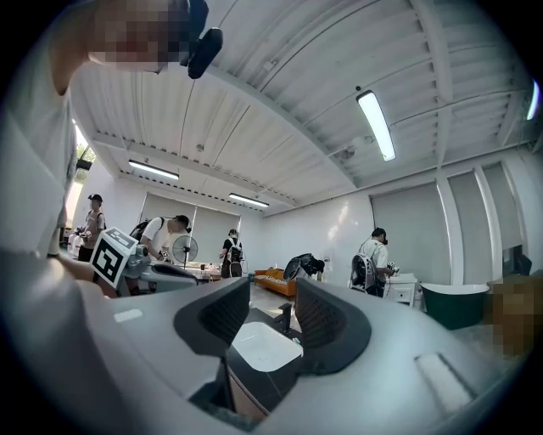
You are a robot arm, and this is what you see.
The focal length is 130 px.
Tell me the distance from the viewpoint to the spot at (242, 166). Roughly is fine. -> 95 in.
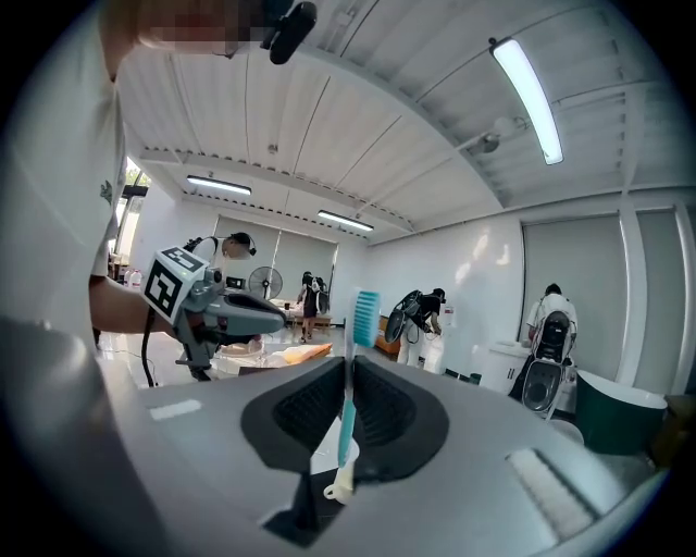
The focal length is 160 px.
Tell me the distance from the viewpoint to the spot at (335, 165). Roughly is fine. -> 77 in.
